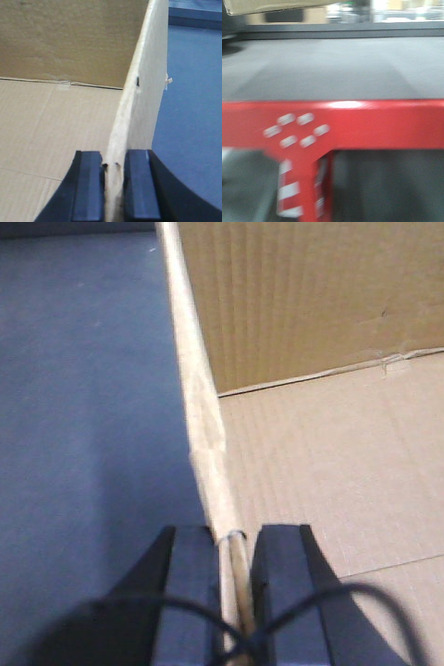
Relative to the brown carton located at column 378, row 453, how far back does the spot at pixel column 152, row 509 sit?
Roughly 0.141 m
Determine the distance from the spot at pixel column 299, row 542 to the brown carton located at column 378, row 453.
Roughly 0.240 m
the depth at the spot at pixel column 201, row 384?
Roughly 0.118 m
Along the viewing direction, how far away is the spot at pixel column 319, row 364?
Roughly 0.342 m
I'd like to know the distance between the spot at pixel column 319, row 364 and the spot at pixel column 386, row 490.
Roughly 0.104 m
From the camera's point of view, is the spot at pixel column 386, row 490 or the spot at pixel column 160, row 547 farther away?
The spot at pixel column 386, row 490
